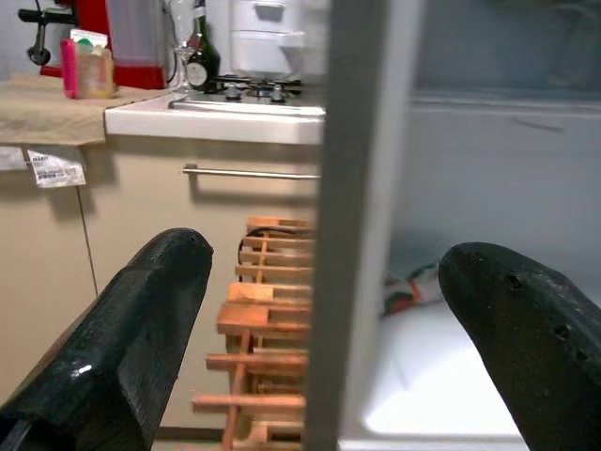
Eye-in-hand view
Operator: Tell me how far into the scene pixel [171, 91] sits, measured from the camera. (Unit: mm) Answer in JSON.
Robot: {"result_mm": 869}
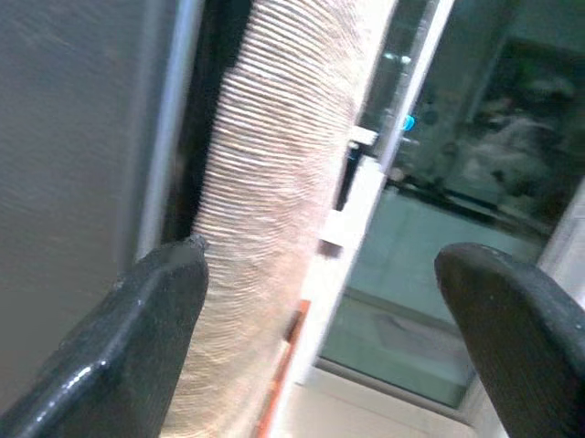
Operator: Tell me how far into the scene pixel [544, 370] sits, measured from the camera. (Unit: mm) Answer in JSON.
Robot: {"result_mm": 63}
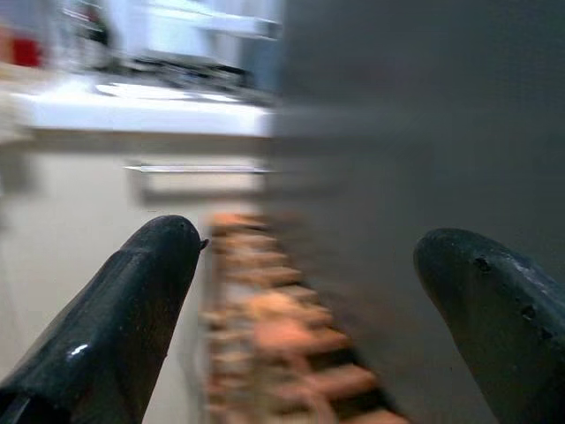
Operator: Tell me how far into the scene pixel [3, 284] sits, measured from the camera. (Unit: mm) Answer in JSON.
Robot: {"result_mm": 496}
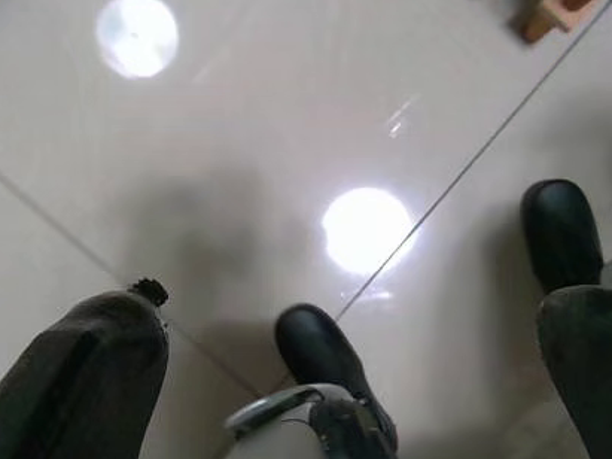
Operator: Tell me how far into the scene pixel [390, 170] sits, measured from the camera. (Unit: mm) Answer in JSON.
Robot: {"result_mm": 637}
